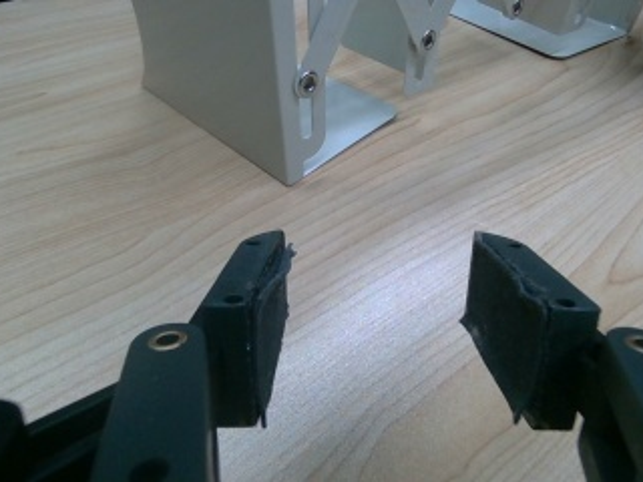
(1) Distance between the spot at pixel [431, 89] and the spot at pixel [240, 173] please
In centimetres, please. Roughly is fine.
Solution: Just about 13 centimetres.
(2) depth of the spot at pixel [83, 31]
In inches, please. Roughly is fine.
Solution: Close to 13 inches.
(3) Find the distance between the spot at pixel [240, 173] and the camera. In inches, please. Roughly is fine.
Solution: About 8 inches.
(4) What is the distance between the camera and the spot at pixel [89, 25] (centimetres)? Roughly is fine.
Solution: The spot at pixel [89, 25] sits about 34 centimetres away.
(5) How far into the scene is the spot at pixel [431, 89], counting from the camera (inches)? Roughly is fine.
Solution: 10 inches.
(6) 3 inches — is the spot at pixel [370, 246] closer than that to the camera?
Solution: no
